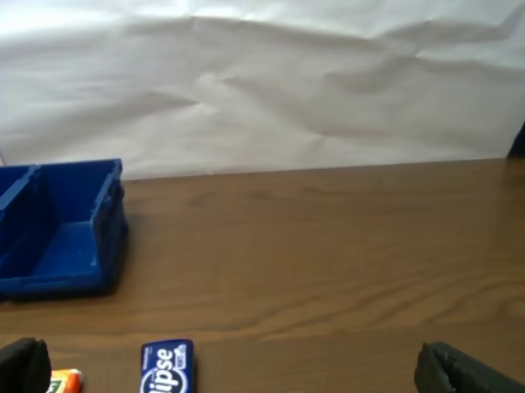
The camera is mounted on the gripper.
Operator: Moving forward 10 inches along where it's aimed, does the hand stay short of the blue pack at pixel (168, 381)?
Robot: No
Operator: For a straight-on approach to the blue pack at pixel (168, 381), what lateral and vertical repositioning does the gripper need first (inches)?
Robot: Left: 1.9 inches, down: 5.7 inches
